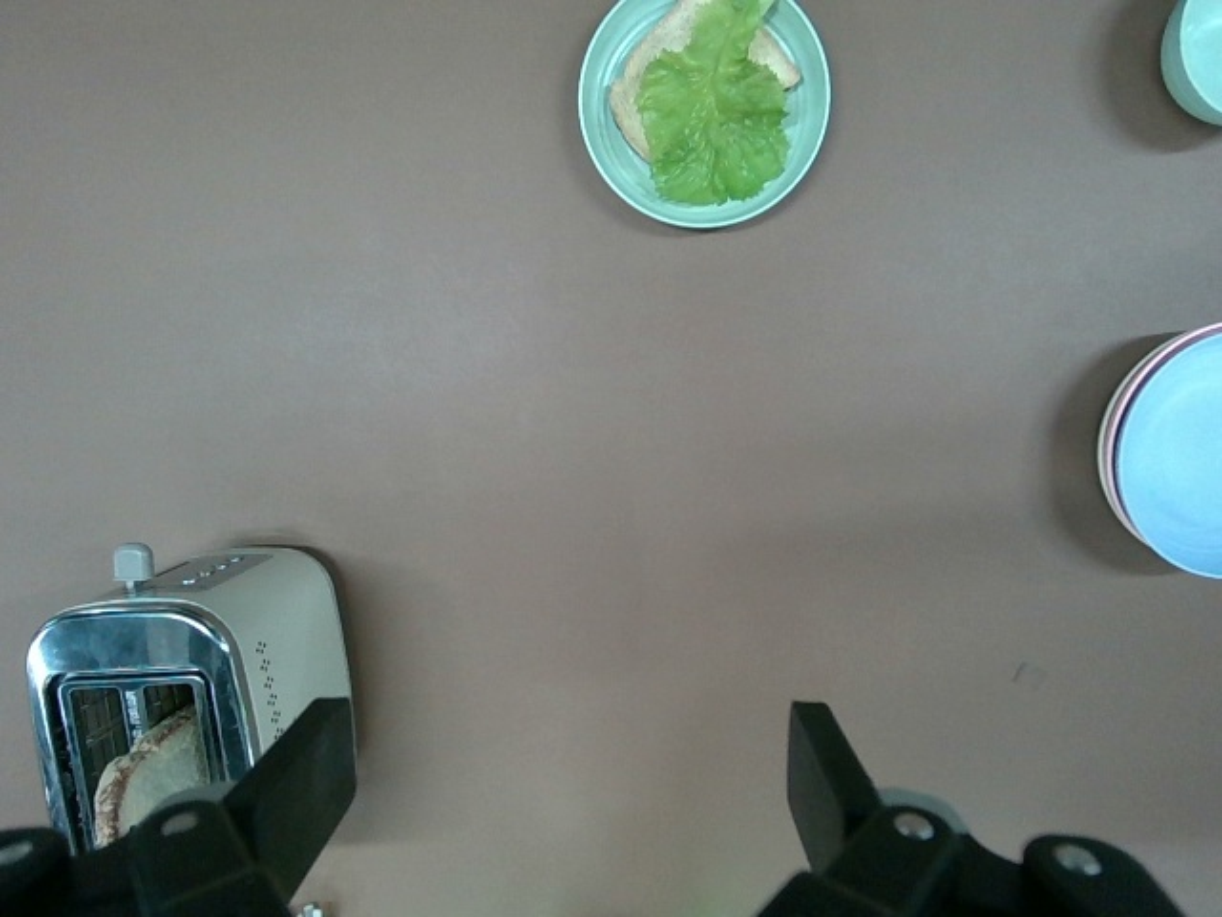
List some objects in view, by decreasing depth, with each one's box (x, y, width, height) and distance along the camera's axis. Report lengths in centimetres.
1. blue plate: [1117, 336, 105, 241], 60.3 cm
2. blue plate: [579, 0, 252, 229], 58.5 cm
3. green lettuce leaf: [636, 0, 153, 204], 57.4 cm
4. bread slice: [609, 0, 193, 160], 57.4 cm
5. silver toaster: [27, 544, 324, 310], 50.4 cm
6. bread slice: [94, 707, 114, 139], 50.1 cm

